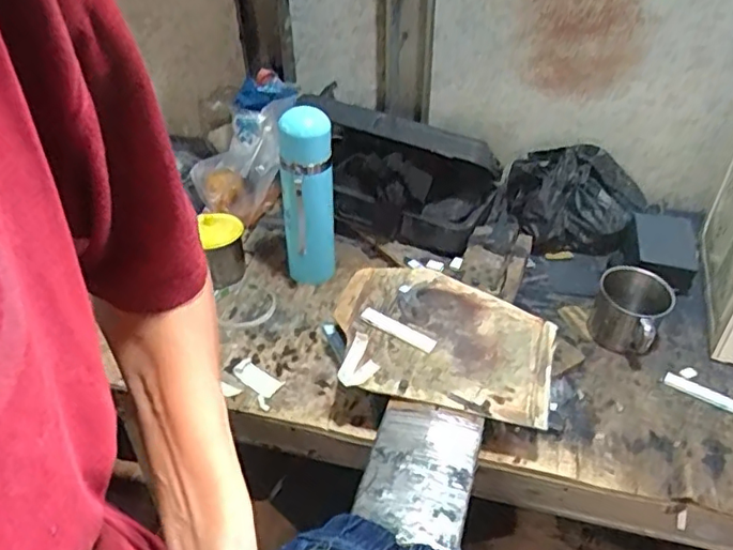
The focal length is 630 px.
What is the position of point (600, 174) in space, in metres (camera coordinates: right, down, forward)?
(0.323, -0.138, 0.864)

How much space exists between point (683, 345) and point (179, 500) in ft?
2.081

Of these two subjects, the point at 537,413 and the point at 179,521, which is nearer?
the point at 179,521

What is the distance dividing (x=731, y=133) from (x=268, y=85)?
2.215ft

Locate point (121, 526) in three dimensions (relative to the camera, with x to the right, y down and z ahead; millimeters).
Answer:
(-165, 170, 426)

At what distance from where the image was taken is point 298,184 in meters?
0.742

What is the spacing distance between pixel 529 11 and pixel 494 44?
0.227 feet

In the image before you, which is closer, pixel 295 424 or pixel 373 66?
pixel 295 424

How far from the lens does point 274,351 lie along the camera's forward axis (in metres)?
0.753

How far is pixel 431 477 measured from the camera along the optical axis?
56.7 centimetres

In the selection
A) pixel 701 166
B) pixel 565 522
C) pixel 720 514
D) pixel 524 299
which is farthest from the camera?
pixel 565 522

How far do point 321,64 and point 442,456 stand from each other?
2.337ft

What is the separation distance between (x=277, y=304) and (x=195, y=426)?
442 millimetres

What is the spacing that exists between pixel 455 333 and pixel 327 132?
271 millimetres

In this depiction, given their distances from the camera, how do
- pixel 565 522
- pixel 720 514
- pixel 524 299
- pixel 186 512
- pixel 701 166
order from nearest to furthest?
pixel 186 512 → pixel 720 514 → pixel 524 299 → pixel 701 166 → pixel 565 522

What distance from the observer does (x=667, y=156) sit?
978mm

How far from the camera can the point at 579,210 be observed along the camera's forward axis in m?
0.858

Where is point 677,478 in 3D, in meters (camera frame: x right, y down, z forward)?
(0.310, 0.203, 0.621)

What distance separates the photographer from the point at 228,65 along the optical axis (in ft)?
3.560

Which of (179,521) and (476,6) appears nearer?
(179,521)

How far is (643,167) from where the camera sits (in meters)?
1.020

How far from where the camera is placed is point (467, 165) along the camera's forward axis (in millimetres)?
812

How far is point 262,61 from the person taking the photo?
3.180ft
